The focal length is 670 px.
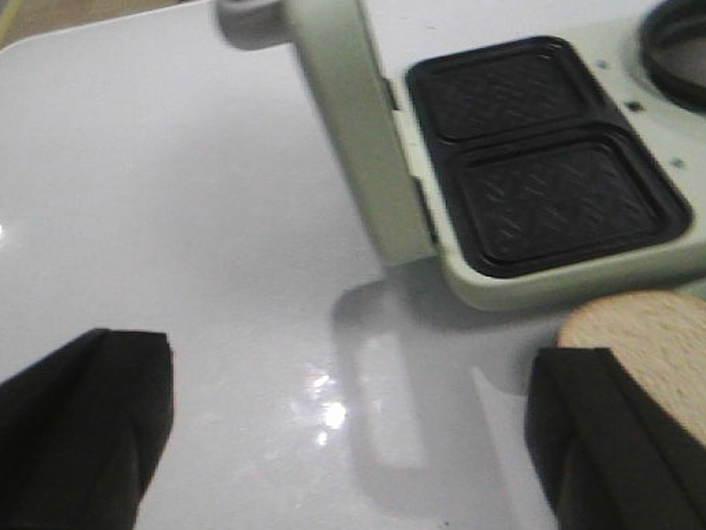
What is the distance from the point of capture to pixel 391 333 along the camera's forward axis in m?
0.449

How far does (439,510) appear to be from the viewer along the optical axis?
0.369 metres

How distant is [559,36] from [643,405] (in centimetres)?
51.0

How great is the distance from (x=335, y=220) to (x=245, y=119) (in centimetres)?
17.9

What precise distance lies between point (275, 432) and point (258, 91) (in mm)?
379

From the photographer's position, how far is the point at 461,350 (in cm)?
43.0

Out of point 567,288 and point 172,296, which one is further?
point 172,296

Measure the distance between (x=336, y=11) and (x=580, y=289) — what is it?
227mm

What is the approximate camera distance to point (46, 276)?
1.777ft

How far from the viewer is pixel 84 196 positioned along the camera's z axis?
603mm

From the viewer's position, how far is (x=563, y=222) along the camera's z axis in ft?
1.365

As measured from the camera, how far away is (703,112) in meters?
0.455

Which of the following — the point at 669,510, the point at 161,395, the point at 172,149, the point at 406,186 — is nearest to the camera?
the point at 669,510

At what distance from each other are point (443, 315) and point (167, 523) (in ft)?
0.679

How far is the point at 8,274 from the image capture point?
1.805 feet

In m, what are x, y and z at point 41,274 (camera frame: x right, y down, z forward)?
(-0.247, 0.007, 0.544)

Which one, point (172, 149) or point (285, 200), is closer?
point (285, 200)

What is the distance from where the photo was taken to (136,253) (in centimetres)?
54.1

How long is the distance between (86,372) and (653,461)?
0.075 meters

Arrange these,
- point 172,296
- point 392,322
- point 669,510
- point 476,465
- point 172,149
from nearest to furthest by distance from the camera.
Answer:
point 669,510, point 476,465, point 392,322, point 172,296, point 172,149

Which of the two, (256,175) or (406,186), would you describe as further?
(256,175)

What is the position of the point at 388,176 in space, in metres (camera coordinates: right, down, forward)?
(0.017, -0.042, 0.317)

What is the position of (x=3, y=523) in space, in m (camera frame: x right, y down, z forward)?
(-0.036, 0.026, 0.071)
